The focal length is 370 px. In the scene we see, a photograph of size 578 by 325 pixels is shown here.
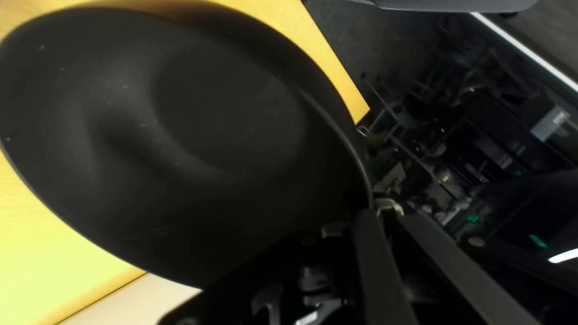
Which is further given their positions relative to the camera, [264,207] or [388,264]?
[264,207]

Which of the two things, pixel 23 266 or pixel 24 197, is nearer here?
pixel 24 197

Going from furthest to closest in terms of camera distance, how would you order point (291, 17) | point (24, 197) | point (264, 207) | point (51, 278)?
point (51, 278) → point (291, 17) → point (24, 197) → point (264, 207)

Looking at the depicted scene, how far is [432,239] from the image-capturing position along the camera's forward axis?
0.119m

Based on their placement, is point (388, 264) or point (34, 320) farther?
point (34, 320)

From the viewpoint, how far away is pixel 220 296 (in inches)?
3.58

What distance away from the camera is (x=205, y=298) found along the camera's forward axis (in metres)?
0.090

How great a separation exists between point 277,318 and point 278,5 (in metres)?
0.395

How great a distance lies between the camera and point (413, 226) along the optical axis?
0.131m

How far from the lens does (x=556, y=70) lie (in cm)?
170.6

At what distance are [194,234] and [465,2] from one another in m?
0.557

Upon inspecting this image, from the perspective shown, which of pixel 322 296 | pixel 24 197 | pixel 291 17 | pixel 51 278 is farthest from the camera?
pixel 51 278

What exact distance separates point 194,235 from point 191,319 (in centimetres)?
14.7

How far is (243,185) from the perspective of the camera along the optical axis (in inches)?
8.81

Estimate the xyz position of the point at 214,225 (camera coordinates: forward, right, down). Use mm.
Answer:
(227, -45, 39)

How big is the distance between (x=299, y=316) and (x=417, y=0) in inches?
24.09

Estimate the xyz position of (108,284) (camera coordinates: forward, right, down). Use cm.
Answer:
(70.7, -34.2, 23.1)

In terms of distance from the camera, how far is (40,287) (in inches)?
21.14

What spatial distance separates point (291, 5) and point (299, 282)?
0.400 metres

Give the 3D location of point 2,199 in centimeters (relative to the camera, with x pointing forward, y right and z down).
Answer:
(36.3, -27.5, 3.6)

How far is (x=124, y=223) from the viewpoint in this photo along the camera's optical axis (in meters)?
0.207

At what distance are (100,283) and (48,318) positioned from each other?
9.0 cm

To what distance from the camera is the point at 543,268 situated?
0.106 metres
